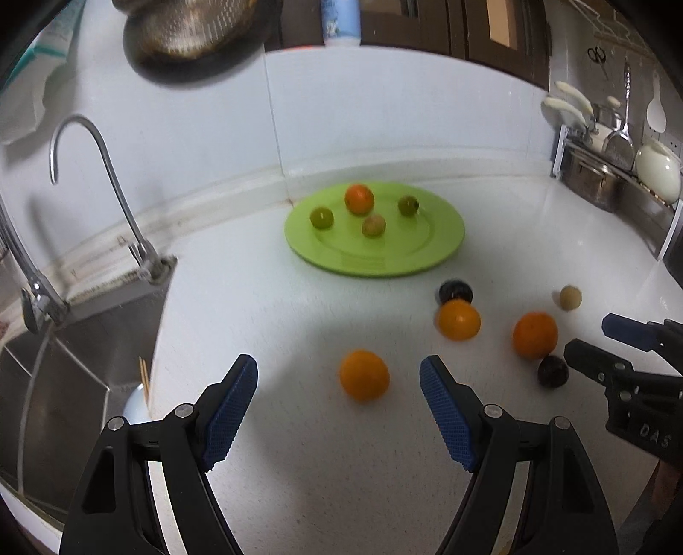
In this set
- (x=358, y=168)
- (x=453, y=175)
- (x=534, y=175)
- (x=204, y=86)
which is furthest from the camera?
(x=534, y=175)

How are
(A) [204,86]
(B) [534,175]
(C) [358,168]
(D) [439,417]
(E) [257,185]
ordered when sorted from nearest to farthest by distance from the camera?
(D) [439,417]
(A) [204,86]
(E) [257,185]
(C) [358,168]
(B) [534,175]

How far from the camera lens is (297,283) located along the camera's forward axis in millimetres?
262

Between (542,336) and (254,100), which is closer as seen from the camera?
(542,336)

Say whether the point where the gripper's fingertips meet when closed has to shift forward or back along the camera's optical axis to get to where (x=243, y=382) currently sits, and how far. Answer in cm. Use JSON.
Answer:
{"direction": "back", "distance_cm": 3.6}

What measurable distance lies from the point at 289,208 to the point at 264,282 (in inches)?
6.66

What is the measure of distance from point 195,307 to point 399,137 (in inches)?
15.86

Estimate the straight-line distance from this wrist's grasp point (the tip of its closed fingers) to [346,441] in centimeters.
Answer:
6.6

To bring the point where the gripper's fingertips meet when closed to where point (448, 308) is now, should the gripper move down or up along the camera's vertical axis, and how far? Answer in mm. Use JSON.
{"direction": "up", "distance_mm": 20}

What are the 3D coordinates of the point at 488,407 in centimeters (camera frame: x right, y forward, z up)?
(5.0, 7.1, -3.9)

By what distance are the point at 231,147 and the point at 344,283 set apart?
0.27m

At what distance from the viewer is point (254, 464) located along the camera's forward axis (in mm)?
139

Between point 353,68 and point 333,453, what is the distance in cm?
45.9

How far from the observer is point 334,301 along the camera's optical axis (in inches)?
9.46

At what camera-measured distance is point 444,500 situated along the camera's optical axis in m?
0.11

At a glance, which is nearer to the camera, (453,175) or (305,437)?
(305,437)

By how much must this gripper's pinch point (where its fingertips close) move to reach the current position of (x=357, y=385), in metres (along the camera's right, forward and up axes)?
(0.012, 0.024, -0.025)

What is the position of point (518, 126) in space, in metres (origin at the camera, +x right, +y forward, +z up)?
(0.413, 0.410, 0.374)

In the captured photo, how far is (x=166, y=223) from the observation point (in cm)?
35.1

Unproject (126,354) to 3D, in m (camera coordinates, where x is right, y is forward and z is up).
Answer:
(-0.374, 0.343, -0.115)

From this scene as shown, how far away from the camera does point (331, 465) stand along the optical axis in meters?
0.14

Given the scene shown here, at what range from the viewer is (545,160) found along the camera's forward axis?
1.584 feet

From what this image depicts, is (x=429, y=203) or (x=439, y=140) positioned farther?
(x=439, y=140)

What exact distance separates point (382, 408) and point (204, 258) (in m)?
0.28

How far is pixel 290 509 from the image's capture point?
0.12 m

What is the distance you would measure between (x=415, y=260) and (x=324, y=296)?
96 millimetres

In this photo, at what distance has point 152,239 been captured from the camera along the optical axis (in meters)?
0.35
